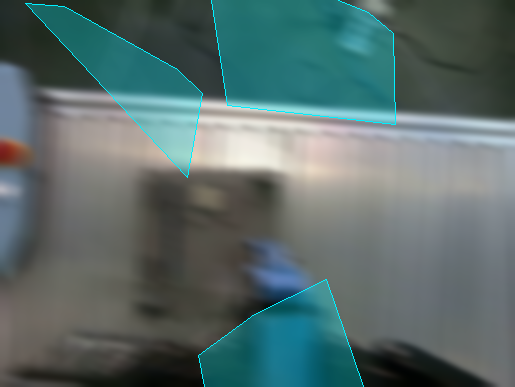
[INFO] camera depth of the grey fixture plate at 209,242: 46.3 centimeters
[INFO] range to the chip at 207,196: 45.6 centimeters
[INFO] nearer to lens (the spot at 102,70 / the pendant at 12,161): the pendant at 12,161
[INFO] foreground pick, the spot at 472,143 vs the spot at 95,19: the spot at 472,143
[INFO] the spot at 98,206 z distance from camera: 47.1 centimeters
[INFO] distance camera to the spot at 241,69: 132.6 centimeters
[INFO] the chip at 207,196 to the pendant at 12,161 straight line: 27.0 centimeters
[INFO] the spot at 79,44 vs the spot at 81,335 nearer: the spot at 81,335
